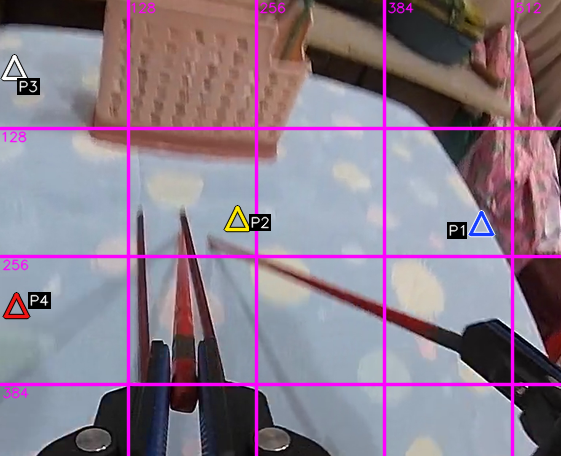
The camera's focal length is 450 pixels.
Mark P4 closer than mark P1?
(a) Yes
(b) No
(a)

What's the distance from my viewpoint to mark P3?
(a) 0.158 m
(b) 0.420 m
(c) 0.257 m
(b)

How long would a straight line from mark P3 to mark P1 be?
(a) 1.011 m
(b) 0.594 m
(b)

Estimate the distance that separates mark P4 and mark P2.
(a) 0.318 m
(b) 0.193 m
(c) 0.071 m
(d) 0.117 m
(b)

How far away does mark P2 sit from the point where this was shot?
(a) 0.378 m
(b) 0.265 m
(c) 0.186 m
(a)

